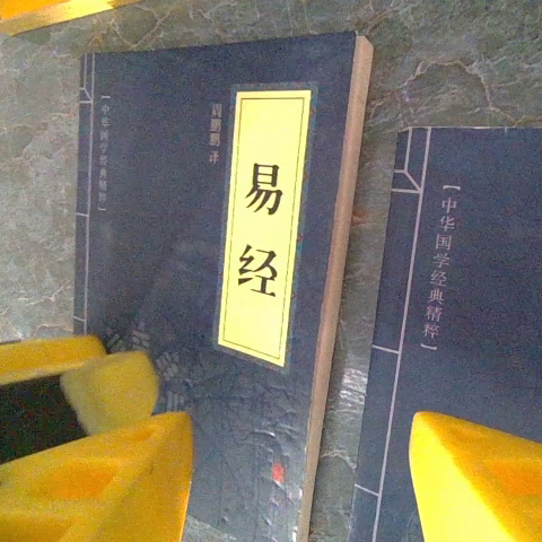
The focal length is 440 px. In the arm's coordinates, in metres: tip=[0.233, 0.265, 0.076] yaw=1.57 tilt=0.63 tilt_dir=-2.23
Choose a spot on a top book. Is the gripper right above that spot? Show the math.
Top book: pixel (219, 149)
Where the gripper would land: (385, 366)
Gap right in the image ≈ -0.063 m
Gap up in the image ≈ 0.072 m
Image right, in the arm's axes = (cos(yaw), sin(yaw)) = (cos(1.57), sin(1.57)) = (0.001, 1.000)
Image up, in the arm's axes = (-sin(yaw), cos(yaw)) = (-1.000, 0.001)
Move = gap right × image right + gap up × image up = -0.063 × (0.001, 1.000) + 0.072 × (-1.000, 0.001) = (-0.072, -0.063) m
Target = tip + move = (0.233, 0.265) + (-0.072, -0.063) = (0.161, 0.202) m
Distance to move = √((-0.072)² + (-0.063)²) = 0.096 m
Lined up (within 0.02 m)? 0.096 ≥ 0.02, so no
